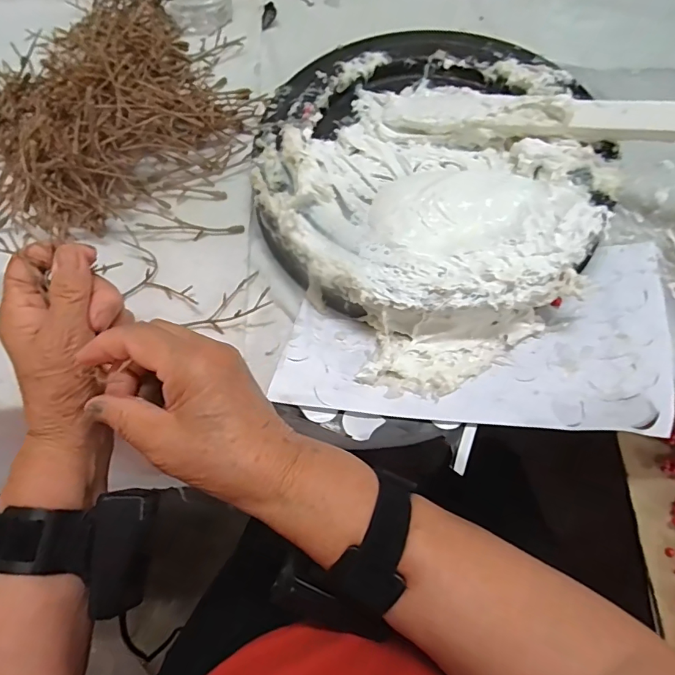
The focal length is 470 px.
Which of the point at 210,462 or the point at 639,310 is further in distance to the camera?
the point at 639,310

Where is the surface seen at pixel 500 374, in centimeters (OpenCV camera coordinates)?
(11.3, 2.6, 32.5)

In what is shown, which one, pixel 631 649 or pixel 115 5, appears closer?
pixel 631 649

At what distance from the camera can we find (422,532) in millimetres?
237

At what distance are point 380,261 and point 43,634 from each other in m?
0.297

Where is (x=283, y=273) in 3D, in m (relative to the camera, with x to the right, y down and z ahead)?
(-0.043, -0.050, 0.369)

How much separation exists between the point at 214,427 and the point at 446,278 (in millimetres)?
178

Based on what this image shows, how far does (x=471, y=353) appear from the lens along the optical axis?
333 mm

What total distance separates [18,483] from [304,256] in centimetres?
22.6

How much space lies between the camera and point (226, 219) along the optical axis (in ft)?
1.289

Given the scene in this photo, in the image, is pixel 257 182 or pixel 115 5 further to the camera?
pixel 115 5

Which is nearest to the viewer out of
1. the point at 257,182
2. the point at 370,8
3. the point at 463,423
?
the point at 463,423

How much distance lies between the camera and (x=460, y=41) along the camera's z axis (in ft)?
1.370

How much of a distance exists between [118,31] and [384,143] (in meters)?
0.275

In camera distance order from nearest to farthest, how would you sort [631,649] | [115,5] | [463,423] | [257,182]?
[631,649] < [463,423] < [257,182] < [115,5]

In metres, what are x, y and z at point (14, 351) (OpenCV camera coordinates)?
(-0.196, 0.009, 0.284)

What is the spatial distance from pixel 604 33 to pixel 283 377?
508 mm

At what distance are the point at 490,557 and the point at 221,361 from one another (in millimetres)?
168

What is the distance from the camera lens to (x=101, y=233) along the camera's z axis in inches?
15.59

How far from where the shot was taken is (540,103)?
1.146ft

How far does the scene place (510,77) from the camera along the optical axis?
1.286 ft

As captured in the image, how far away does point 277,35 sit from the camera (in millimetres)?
492

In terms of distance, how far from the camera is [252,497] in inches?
9.18
